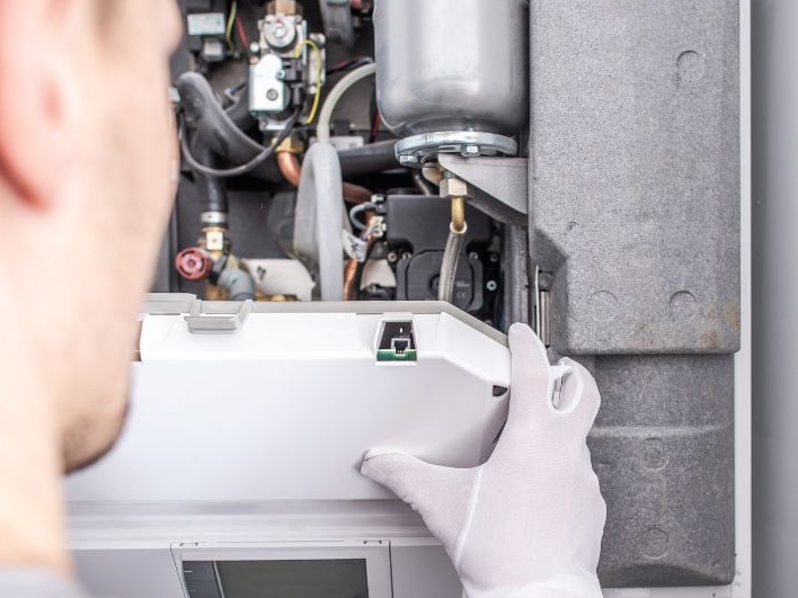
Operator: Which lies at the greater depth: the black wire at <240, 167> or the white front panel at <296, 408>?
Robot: the black wire
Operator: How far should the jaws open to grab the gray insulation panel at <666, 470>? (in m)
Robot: roughly 0.086 m
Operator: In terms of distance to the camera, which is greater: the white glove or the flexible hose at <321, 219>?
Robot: the flexible hose
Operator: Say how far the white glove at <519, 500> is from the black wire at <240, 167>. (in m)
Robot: roughly 0.388 m
